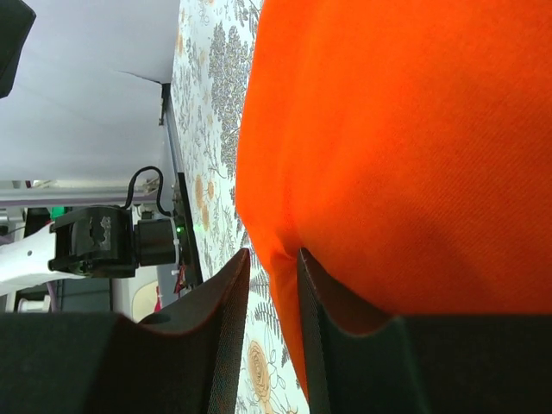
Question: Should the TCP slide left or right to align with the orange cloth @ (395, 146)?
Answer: That's right.

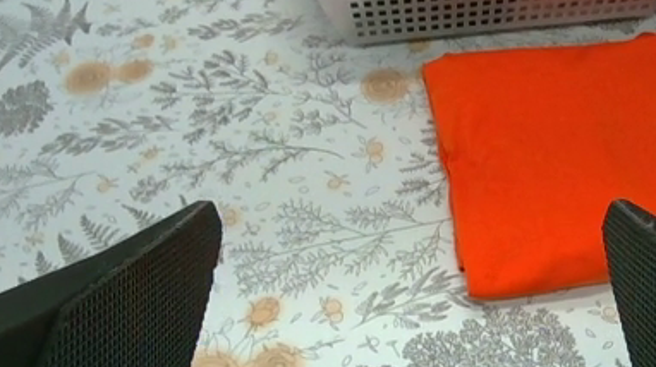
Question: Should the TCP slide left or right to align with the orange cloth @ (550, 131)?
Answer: That's right.

